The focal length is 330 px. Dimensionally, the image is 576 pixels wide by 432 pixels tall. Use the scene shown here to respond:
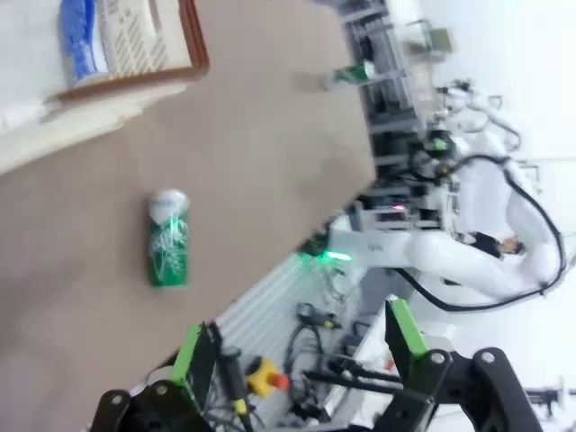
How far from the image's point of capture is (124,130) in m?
0.404

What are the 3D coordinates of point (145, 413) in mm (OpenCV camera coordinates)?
(-47, 62, 85)

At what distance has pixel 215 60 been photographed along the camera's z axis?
20.95 inches

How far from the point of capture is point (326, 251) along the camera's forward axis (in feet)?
3.349

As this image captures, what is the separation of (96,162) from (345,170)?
67.8 centimetres

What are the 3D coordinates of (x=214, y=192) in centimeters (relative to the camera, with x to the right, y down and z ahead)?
(-12.8, -4.9, 53.8)

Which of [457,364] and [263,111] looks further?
[263,111]

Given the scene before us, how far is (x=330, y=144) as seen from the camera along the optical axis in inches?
33.17

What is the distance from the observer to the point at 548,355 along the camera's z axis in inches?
75.76

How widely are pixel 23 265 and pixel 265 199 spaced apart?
447mm

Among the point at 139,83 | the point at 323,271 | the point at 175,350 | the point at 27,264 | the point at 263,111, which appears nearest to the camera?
the point at 139,83

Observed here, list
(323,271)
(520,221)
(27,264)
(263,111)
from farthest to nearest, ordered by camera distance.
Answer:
(323,271)
(520,221)
(263,111)
(27,264)

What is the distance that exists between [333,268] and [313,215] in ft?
1.114

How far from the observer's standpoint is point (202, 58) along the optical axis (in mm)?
266

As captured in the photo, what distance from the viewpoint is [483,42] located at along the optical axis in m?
3.001

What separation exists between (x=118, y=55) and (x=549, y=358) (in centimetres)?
311.5

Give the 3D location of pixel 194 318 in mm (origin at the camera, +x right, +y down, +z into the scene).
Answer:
(-154, 156, 496)

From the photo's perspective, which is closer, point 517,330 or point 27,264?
point 27,264

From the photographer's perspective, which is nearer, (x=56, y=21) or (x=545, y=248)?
(x=56, y=21)

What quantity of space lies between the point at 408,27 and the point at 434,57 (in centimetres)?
63.2

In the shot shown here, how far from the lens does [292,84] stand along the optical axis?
71.3 cm

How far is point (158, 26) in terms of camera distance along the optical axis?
278mm

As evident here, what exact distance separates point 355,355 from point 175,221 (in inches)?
34.45
